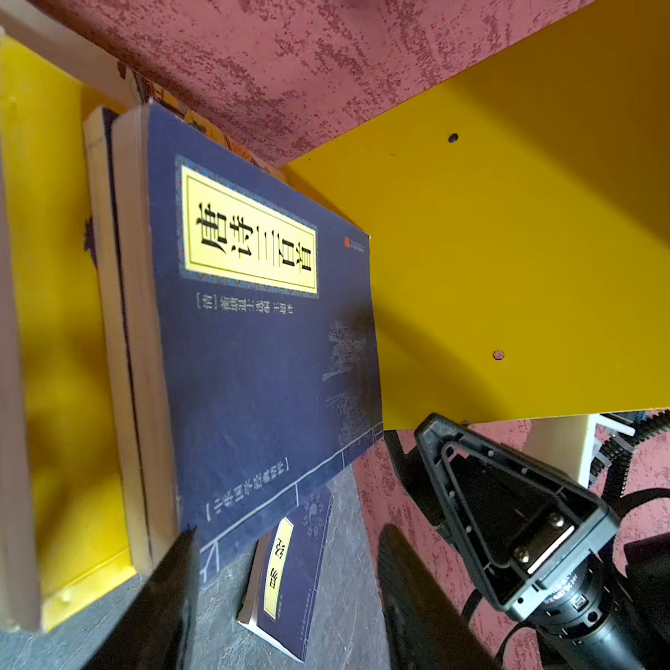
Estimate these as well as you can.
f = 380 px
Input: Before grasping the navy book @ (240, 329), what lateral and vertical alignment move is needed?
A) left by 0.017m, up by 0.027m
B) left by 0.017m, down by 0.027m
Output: A) left by 0.017m, up by 0.027m
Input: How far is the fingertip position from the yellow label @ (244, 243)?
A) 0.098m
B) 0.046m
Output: A) 0.098m
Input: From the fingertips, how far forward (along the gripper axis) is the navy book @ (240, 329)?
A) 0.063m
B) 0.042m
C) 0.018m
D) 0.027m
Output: A) 0.063m
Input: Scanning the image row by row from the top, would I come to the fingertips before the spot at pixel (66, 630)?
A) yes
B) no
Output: A) yes
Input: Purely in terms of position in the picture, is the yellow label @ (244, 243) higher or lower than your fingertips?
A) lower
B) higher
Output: B) higher
